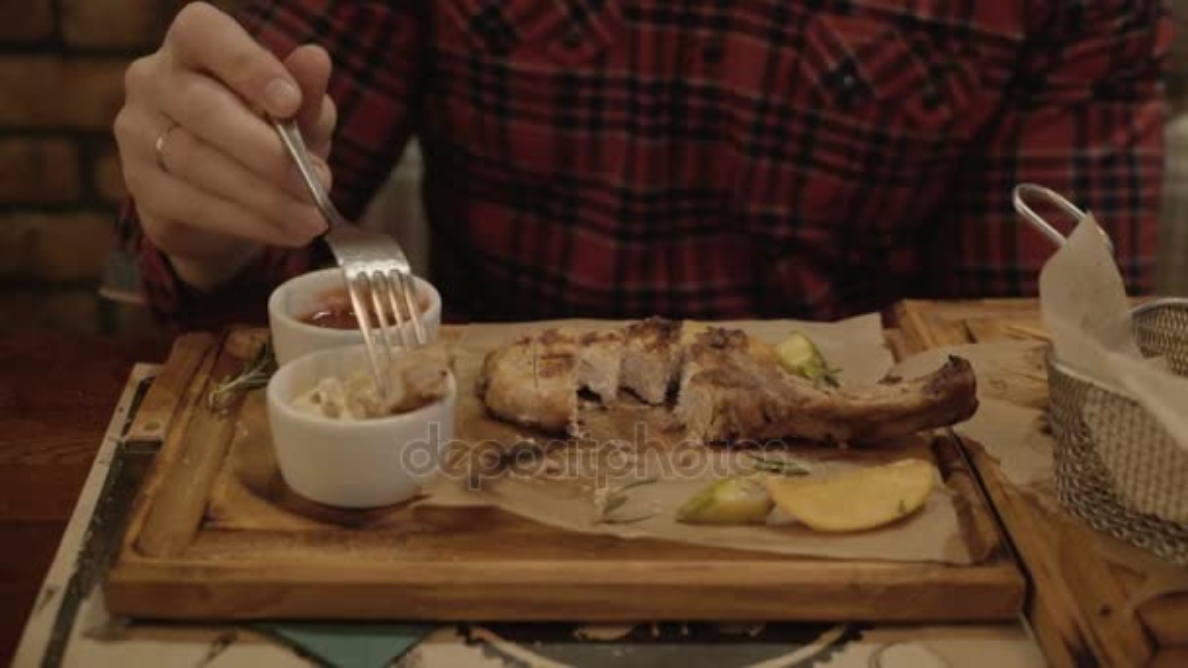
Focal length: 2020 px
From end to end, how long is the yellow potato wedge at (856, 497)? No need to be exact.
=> In the real world, the longest dimension of the yellow potato wedge at (856, 497) is about 57 millimeters.
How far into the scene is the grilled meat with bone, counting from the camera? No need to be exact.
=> The estimated depth of the grilled meat with bone from the camera is 779 millimeters.
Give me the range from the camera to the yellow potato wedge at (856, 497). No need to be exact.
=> The yellow potato wedge at (856, 497) is at a depth of 717 millimeters.
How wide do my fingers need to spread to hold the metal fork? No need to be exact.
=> The estimated width of the metal fork is 26 millimeters.
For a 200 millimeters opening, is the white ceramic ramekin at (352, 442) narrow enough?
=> Yes
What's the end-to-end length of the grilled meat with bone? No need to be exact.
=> In real life, the grilled meat with bone is about 192 millimeters long.
